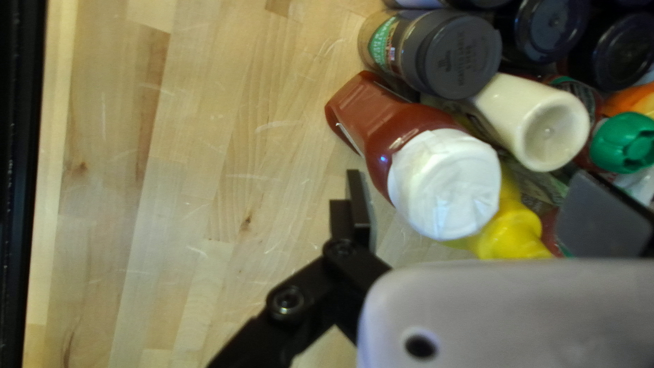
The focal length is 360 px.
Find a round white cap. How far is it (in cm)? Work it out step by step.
Pixel: (444, 173)
Edge pixels: (387, 178), (499, 190)
Size in pixels = √((499 - 387)² + (190 - 178)²) = 113 px
Physical size ≈ 5.3 cm
Distance = focal length × physical size / size in pixels = 360 × 5.3 / 113 = 16.9 cm
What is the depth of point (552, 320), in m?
0.07
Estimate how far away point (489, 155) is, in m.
0.16
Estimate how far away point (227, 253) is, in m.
0.33
